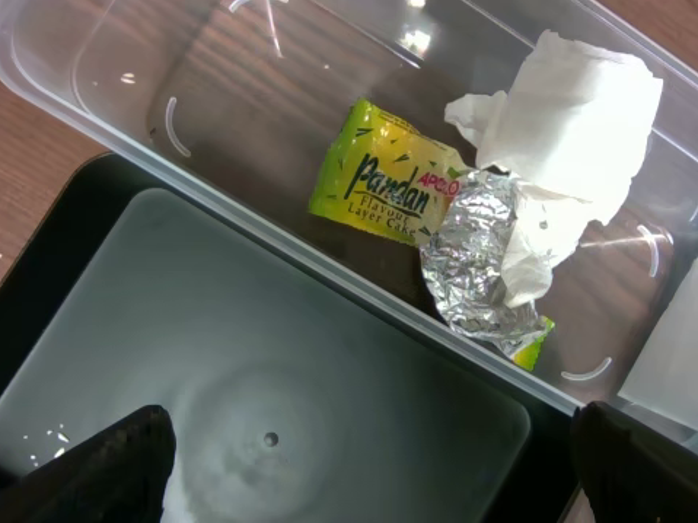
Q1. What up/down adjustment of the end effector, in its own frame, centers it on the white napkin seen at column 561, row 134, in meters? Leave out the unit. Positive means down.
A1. -0.032

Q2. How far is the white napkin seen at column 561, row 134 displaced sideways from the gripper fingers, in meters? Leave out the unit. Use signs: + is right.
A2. +0.080

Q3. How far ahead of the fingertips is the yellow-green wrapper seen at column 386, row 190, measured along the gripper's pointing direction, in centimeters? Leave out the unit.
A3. 14.6

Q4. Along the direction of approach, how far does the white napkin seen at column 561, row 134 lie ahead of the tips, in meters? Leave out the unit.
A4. 0.134

